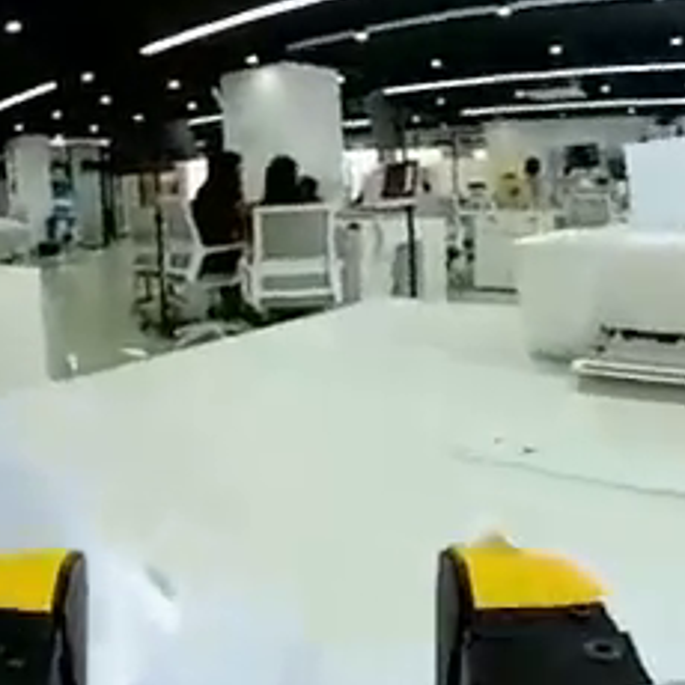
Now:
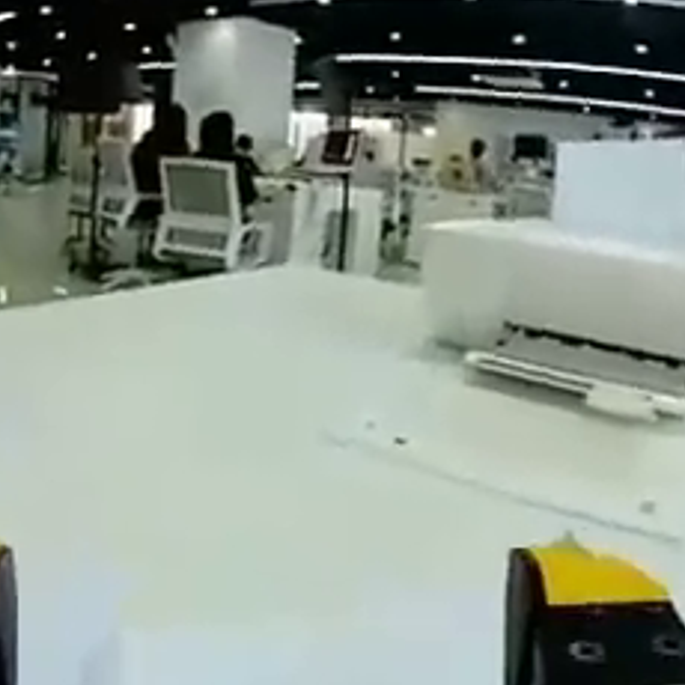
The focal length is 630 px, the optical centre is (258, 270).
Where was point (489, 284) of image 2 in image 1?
[581, 292]
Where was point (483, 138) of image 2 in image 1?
[536, 154]
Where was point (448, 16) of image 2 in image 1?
[484, 35]
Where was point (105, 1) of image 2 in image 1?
[146, 62]
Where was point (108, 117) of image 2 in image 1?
[164, 176]
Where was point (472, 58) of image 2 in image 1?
[513, 74]
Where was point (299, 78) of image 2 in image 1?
[347, 117]
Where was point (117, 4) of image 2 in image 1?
[158, 63]
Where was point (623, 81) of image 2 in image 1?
[664, 77]
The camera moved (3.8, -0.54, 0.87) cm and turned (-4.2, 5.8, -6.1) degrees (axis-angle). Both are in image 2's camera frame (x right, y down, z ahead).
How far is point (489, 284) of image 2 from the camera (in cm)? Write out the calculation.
Same point in image 1: (581, 292)
Lens distortion: too large to triangulate
Estimated depth ≈ 68.4 cm
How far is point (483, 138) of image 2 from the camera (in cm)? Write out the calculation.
Same point in image 1: (536, 154)
Lens distortion: too large to triangulate
Estimated depth ≈ 485.2 cm
